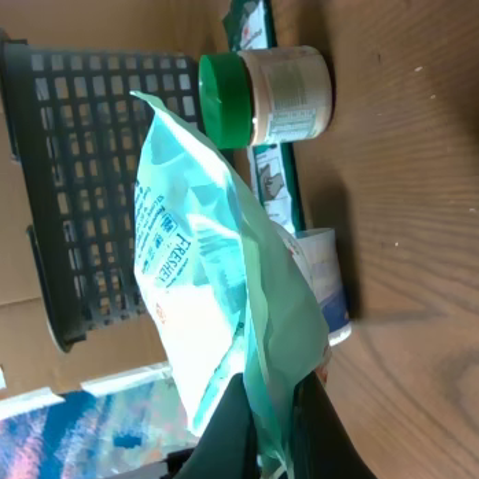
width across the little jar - 6.2 cm.
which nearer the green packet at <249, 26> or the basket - The green packet.
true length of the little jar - 9.2 cm.
